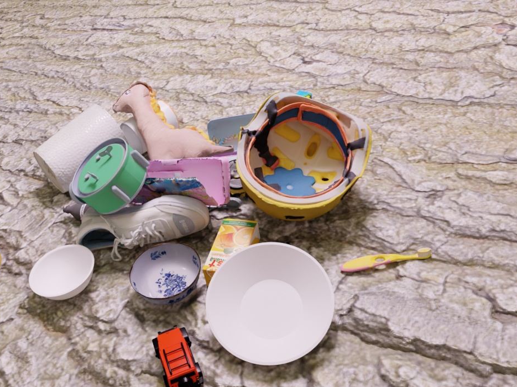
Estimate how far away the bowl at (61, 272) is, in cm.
84.0
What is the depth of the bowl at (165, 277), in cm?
79.1
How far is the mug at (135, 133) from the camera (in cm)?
111.5
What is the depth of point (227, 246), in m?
0.787
